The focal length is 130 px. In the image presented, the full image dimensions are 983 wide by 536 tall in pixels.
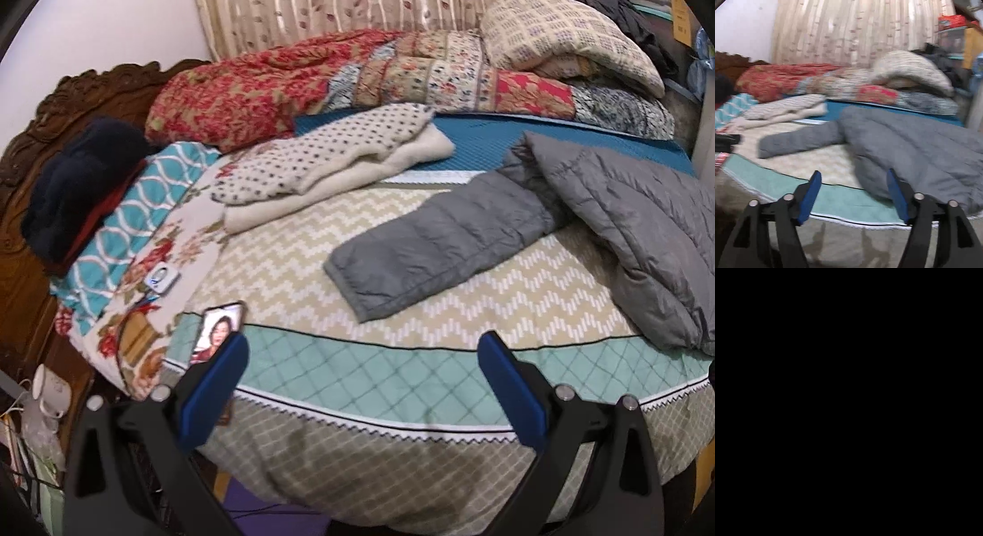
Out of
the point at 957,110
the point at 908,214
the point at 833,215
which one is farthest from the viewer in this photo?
the point at 957,110

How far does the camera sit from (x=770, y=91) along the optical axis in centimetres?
79.7

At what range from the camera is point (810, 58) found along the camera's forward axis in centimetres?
123.7

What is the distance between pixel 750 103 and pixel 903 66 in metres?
1.165

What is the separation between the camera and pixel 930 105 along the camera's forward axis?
2.222ft

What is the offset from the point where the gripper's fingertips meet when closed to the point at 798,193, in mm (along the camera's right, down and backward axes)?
(-41, -3, 52)

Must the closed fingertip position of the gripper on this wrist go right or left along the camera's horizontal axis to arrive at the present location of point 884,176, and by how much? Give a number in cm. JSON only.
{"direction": "right", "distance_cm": 6.1}

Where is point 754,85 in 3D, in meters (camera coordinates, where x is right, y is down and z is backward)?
(-0.789, -0.416, -0.793)

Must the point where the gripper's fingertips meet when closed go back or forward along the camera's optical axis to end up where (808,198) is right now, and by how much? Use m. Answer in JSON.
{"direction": "back", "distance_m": 0.050}

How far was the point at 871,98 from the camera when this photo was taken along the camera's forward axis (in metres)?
0.734

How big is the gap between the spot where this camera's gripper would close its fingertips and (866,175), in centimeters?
13.2

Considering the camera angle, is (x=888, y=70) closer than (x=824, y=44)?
Yes

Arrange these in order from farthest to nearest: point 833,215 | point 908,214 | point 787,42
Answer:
point 787,42
point 833,215
point 908,214

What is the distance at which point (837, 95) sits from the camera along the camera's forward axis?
0.768 metres

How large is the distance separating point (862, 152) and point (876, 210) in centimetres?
12.8

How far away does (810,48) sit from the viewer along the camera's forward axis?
1180 millimetres

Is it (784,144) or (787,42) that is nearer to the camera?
(784,144)

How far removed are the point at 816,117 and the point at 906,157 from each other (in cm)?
46.3

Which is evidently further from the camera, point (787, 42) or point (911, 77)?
point (787, 42)

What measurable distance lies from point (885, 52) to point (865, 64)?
262 mm

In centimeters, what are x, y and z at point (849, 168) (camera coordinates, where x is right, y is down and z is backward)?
(0.1, 8.4, -30.6)

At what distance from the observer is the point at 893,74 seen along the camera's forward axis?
72.1 cm

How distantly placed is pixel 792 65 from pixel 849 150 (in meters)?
1.191

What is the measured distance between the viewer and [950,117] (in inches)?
25.53

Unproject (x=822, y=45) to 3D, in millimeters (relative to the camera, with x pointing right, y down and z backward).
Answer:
(-303, -996, -1161)

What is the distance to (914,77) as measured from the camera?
0.684 m

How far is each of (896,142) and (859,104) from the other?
50.3 cm
